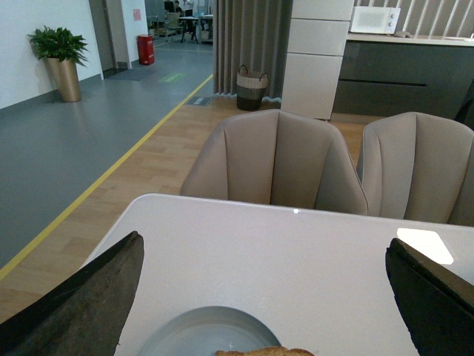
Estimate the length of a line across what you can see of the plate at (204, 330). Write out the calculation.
Physical size ≈ 16.2 cm
Edge pixels: (152, 336), (265, 326)
Size in pixels = √((265 − 152)² + (336 − 326)²) = 113 px
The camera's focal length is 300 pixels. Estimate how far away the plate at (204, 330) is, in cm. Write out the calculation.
Distance from the camera = focal length × physical size ÷ size in pixels = 300 × 16.2 ÷ 113 = 43.0 cm
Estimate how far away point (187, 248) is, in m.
0.602
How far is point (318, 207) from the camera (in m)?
0.809
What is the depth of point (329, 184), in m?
0.770
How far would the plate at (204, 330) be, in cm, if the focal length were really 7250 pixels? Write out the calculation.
Distance from the camera = focal length × physical size ÷ size in pixels = 7250 × 16.2 ÷ 113 = 1039.4 cm
